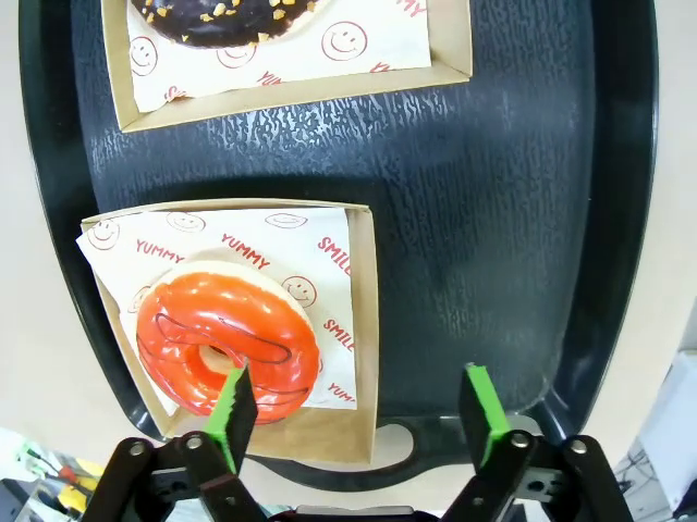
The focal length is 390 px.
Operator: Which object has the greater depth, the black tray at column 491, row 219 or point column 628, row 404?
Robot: point column 628, row 404
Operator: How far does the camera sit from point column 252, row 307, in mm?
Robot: 137 mm
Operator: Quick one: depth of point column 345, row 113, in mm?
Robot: 154 mm
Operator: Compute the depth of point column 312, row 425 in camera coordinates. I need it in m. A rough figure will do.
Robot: 0.21 m
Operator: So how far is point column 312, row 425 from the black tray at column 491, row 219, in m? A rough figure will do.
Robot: 0.14 m
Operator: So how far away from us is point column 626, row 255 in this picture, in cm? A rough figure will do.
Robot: 15 cm
